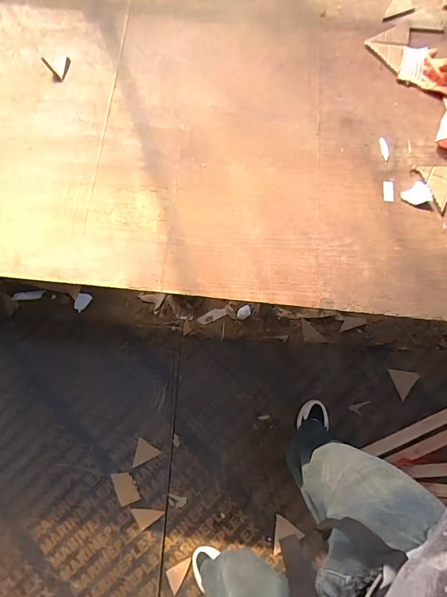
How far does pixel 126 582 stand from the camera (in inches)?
45.31

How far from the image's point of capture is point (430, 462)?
125.5 centimetres

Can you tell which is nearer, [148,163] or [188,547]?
[148,163]

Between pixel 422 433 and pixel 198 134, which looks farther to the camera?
pixel 422 433

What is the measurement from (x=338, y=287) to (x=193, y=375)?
707 millimetres

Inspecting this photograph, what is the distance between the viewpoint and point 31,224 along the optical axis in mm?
786

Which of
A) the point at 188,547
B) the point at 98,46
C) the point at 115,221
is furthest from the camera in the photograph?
the point at 188,547

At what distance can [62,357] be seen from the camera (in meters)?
1.39

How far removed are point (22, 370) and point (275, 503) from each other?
101.0 cm

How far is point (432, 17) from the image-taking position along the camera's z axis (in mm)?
1232

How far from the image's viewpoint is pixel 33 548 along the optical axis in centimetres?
118.9

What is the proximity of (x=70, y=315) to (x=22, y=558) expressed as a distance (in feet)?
2.63

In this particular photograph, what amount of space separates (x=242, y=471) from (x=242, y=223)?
86.8 centimetres

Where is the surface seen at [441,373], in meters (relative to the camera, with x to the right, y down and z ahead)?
(0.785, 0.270, 1.342)

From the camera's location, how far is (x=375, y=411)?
1.29 metres

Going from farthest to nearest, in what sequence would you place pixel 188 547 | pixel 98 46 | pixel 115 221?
1. pixel 188 547
2. pixel 98 46
3. pixel 115 221

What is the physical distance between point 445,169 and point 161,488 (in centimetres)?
120.7

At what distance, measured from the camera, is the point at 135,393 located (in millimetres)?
1289

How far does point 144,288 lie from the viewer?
73.8cm

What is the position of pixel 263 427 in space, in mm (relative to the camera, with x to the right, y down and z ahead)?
(136, 439, 1268)

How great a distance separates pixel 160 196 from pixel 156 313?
25.20 inches

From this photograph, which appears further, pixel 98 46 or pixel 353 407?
pixel 353 407

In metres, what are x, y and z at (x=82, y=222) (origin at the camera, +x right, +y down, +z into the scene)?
(-0.295, -0.160, 0.780)
